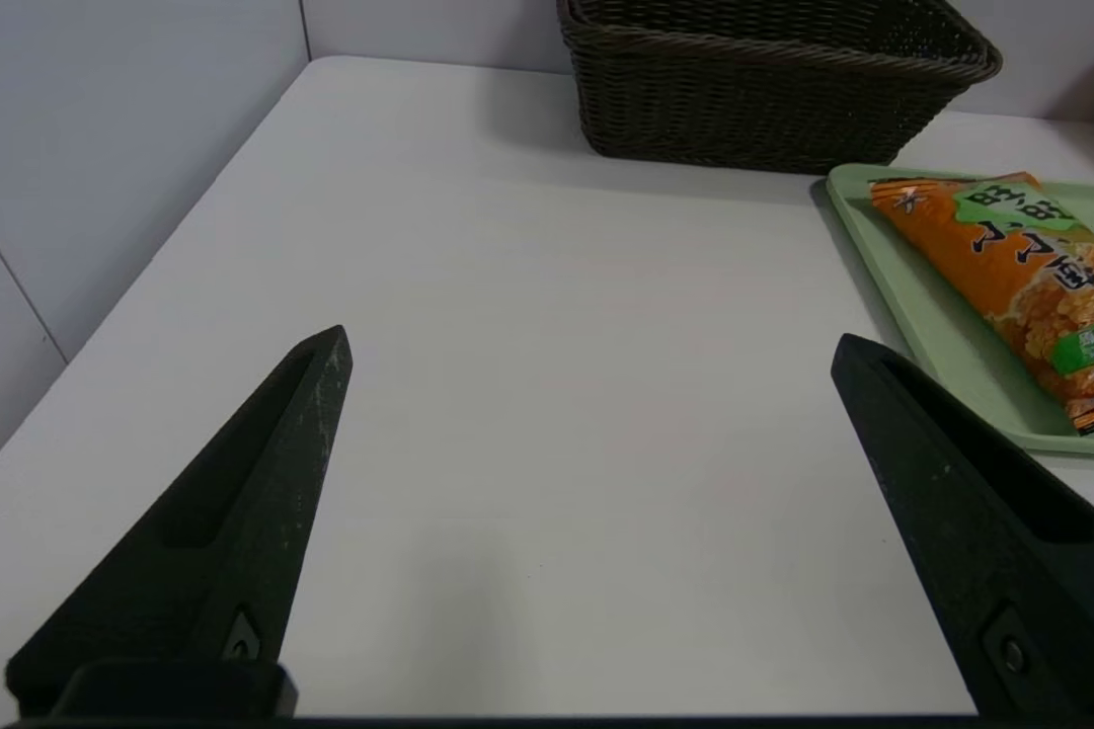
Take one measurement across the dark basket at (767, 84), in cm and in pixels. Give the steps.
Physical span ~ 25.2 cm
Edge pixels: (578, 87), (967, 87)
Span in the image = 967 - 578 = 389 px
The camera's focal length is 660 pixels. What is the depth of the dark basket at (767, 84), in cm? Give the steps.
Depth = focal length * physical span / span in the image = 660 * 25.2 / 389 = 42.8 cm
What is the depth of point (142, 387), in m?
0.302
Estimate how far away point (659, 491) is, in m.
0.279
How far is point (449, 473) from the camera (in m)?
0.279
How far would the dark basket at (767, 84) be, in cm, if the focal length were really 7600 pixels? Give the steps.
Depth = focal length * physical span / span in the image = 7600 * 25.2 / 389 = 492.3 cm
